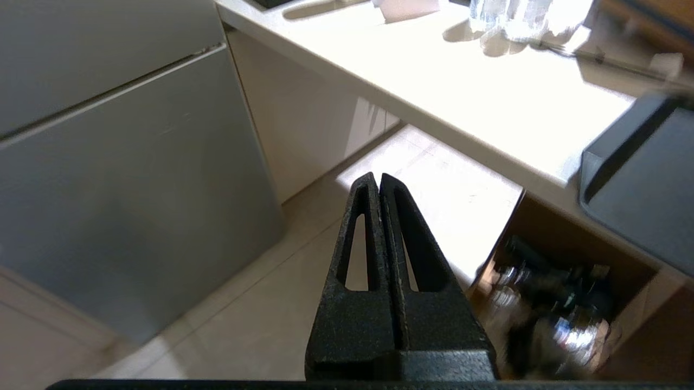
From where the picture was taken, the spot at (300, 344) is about 1141 mm away.
